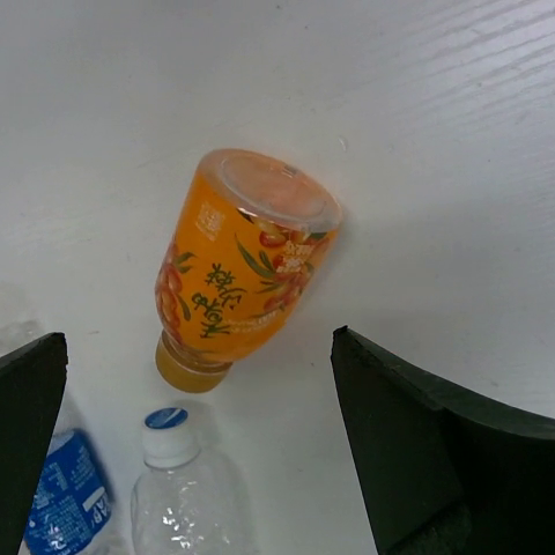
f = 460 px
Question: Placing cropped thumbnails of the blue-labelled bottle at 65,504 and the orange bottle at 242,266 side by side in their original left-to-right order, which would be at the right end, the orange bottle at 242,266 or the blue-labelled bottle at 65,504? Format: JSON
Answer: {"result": "the orange bottle"}

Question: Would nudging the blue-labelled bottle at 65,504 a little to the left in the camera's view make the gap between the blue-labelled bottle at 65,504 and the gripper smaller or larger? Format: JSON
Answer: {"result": "larger"}

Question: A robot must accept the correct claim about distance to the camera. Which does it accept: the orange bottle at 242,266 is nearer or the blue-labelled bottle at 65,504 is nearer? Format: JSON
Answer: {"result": "the orange bottle is nearer"}

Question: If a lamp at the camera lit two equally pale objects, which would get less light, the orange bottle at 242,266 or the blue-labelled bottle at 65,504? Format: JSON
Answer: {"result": "the blue-labelled bottle"}

